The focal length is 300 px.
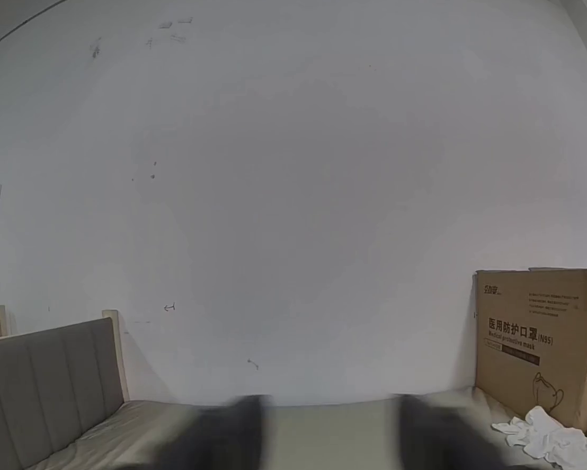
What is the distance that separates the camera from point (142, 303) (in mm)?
1146

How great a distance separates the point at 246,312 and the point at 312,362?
0.319 meters

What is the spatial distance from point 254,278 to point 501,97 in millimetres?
1481

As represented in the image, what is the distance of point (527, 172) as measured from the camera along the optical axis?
3.695 ft

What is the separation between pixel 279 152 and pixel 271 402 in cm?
100.0

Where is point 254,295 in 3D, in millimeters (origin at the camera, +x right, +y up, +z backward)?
(-151, -228, -1128)

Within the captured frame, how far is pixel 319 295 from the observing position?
1.114 m

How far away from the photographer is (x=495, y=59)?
3.981 ft

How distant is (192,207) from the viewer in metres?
1.189

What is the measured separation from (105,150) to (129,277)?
2.054 feet

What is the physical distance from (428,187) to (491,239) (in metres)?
0.365

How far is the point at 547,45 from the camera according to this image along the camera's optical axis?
1.210 m

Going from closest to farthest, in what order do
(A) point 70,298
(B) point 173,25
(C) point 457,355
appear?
1. (C) point 457,355
2. (A) point 70,298
3. (B) point 173,25

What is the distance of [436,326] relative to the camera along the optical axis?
1072mm

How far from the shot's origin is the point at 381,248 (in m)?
1.126

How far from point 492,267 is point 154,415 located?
1.501 metres

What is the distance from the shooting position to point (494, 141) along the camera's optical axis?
115.6 centimetres

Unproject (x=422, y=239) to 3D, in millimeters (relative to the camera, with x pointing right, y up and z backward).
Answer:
(511, -12, -1121)

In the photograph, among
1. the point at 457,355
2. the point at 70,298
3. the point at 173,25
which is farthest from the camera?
the point at 173,25

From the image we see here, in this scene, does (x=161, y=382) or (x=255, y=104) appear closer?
(x=161, y=382)

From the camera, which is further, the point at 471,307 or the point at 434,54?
the point at 434,54

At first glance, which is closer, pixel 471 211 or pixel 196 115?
pixel 471 211

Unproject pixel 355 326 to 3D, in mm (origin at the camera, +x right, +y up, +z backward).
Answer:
(233, -347, -1091)
